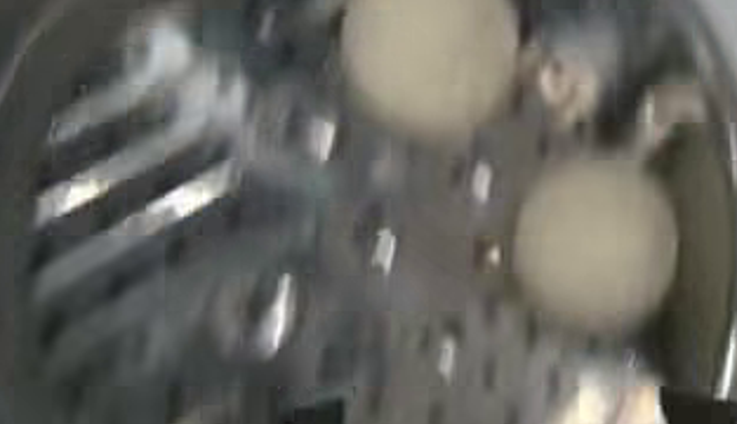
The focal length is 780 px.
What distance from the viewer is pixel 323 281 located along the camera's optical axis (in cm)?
31.8

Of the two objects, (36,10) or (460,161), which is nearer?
(36,10)

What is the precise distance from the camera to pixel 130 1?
31.5 cm

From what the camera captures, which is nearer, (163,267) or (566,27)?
(163,267)

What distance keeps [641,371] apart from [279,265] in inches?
6.44

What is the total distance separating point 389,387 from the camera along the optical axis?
0.318m

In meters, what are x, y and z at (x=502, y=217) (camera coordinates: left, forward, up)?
(-0.060, 0.339, -0.003)

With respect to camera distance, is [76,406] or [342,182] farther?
[342,182]

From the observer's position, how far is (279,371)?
0.309m

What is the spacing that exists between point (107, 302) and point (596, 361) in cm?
20.4

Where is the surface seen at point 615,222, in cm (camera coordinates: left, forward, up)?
(-10.5, 32.0, -0.4)

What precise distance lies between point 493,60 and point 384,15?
4.7 cm

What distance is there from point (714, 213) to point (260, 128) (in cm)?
19.2

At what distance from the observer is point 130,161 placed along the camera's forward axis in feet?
1.008

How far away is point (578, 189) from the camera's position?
32.9 centimetres

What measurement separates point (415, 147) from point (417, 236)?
38 mm

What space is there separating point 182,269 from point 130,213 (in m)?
0.028

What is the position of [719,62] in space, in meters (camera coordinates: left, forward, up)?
(-0.144, 0.304, 0.062)

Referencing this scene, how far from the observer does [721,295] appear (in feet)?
0.995

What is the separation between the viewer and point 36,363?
0.940 feet

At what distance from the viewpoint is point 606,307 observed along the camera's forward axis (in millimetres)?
325
